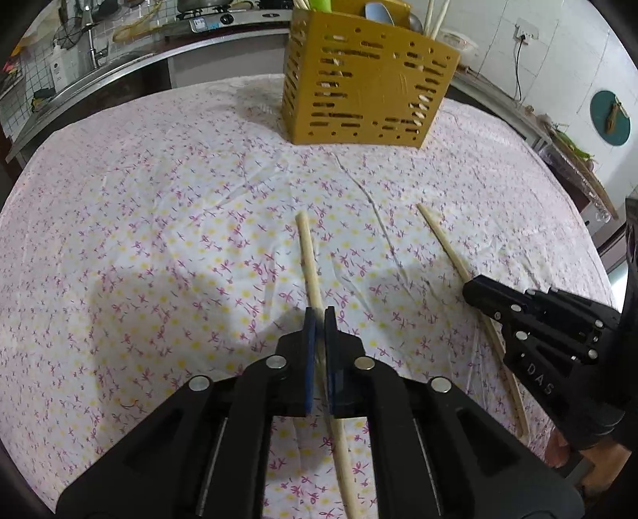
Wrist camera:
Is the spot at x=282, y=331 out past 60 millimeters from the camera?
Yes

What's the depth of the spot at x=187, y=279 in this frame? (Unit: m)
0.133 meters

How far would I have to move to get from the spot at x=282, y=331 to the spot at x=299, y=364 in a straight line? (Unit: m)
0.047 meters

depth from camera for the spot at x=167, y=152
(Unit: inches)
7.3 inches

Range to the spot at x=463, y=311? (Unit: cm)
15.1 centimeters

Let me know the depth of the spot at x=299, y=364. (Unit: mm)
83 millimeters

